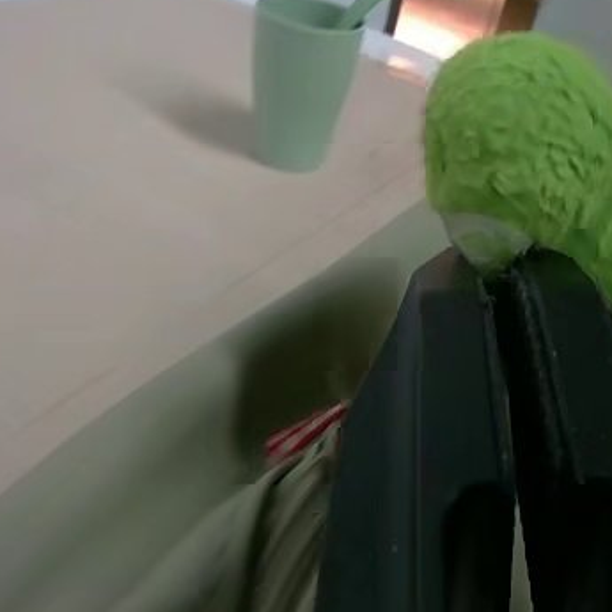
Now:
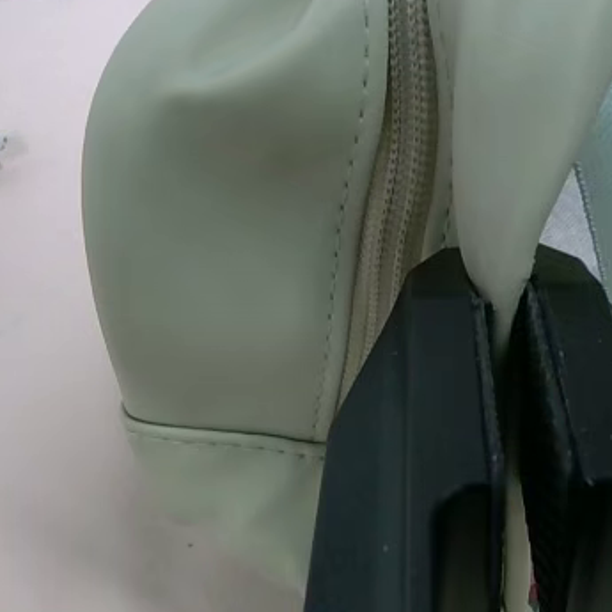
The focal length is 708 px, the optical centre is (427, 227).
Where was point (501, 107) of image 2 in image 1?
out of view
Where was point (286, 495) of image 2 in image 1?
out of view
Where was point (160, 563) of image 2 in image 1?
out of view
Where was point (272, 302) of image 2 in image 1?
out of view
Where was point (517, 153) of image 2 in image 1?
out of view
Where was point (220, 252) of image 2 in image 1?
out of view
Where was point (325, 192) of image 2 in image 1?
out of view
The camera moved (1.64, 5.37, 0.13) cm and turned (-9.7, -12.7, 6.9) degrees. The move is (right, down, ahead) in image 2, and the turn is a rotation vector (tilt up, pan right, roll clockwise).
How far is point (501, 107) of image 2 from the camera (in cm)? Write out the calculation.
Same point in image 1: out of view, so can't triangulate
Depth by eye ~ 8.2 cm
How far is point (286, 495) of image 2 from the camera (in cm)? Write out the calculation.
Same point in image 1: out of view, so can't triangulate
Depth by eye ~ 12.6 cm
